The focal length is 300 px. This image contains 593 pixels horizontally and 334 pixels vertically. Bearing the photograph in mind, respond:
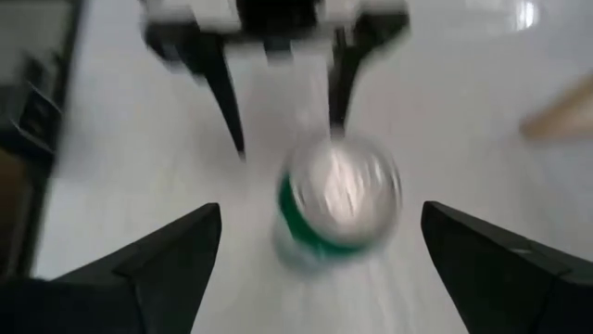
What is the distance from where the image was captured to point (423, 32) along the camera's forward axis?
1.180 feet

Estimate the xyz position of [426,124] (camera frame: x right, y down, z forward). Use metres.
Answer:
(0.131, -0.042, 0.303)

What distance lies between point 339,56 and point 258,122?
10.4 centimetres

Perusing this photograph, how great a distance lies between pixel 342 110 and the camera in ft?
0.74

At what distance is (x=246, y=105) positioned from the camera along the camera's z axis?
0.964 feet

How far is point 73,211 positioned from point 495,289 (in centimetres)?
27.6

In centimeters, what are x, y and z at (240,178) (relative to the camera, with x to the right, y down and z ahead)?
(-4.8, 1.0, 26.0)

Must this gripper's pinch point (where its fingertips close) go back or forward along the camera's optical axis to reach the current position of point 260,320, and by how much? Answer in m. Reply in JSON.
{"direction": "forward", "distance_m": 0.104}

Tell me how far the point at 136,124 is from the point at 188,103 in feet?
0.16

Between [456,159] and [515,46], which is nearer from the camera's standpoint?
[456,159]

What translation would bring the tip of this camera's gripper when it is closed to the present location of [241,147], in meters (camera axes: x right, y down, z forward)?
(-0.050, -0.032, 0.111)

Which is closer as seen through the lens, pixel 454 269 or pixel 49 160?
pixel 454 269

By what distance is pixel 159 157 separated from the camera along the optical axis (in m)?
0.26

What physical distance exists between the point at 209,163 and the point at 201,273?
185 millimetres

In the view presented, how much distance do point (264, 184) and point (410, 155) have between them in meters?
0.14

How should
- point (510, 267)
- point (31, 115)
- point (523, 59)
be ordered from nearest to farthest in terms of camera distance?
point (510, 267) → point (31, 115) → point (523, 59)

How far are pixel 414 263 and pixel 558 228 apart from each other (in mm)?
141

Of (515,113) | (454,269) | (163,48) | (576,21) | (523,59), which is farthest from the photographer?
(576,21)

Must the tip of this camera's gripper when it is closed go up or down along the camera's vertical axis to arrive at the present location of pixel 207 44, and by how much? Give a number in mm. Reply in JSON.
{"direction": "up", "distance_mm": 95}

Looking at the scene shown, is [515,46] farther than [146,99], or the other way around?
[515,46]

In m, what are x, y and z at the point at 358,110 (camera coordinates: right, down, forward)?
(0.062, -0.056, 0.303)

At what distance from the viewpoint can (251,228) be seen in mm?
242

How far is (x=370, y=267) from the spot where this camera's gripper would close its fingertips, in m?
0.15

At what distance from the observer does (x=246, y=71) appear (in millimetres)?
311

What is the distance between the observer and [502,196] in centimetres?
27.5

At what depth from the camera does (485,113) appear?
315 millimetres

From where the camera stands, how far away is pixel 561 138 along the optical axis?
31.0cm
